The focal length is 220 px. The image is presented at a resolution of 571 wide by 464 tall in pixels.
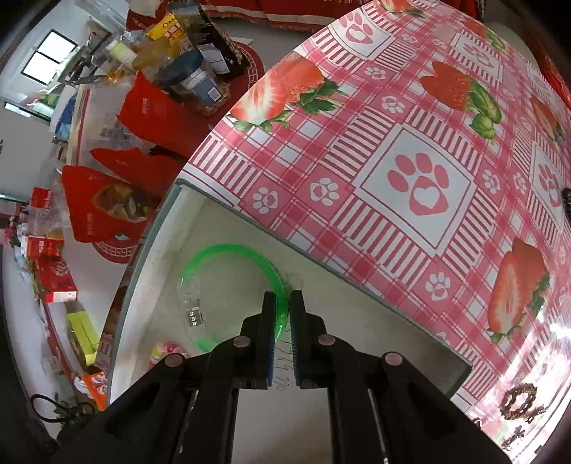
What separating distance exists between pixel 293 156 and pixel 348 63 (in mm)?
111

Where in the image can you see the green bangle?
(228, 247)

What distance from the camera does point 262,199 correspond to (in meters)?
0.151

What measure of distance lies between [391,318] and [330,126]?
5.35 inches

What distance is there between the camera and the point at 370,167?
0.432 ft

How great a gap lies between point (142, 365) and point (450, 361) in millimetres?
263

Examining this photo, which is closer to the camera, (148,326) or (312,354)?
(312,354)

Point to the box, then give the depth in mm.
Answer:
(171, 207), 129 mm

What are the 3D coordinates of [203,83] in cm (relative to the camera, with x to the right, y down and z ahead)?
(-15.3, -32.0, 33.4)

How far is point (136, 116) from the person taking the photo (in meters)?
0.233

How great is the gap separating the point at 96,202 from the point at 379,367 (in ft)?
1.478

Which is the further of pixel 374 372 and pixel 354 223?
pixel 354 223

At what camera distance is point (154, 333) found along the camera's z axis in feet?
0.523

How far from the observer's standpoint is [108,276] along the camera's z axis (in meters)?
0.675

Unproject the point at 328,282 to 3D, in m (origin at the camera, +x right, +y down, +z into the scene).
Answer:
(0.028, 0.023, 0.124)

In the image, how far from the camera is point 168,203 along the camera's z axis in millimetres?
127

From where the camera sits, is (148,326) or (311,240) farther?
(148,326)

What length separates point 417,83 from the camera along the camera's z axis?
4.84 inches

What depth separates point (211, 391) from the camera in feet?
0.167
